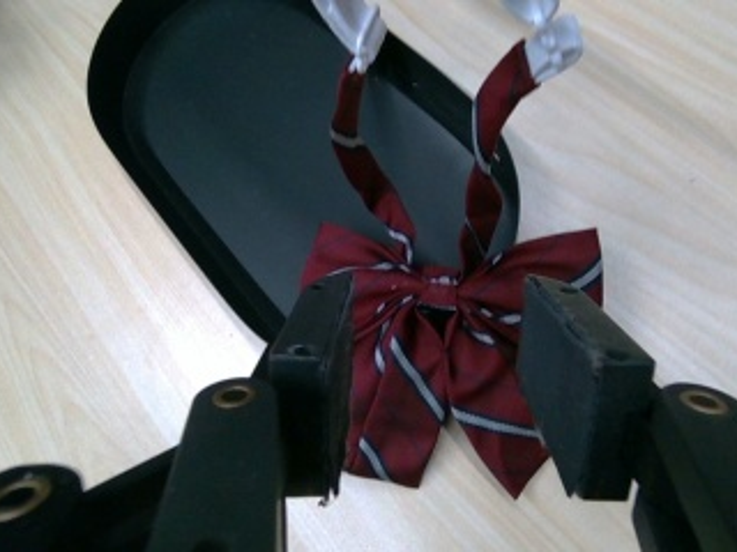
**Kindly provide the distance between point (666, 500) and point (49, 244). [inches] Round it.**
14 inches

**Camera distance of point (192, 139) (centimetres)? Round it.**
32 centimetres

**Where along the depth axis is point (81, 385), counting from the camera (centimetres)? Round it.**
29 centimetres

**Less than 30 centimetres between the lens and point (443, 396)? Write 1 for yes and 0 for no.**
1

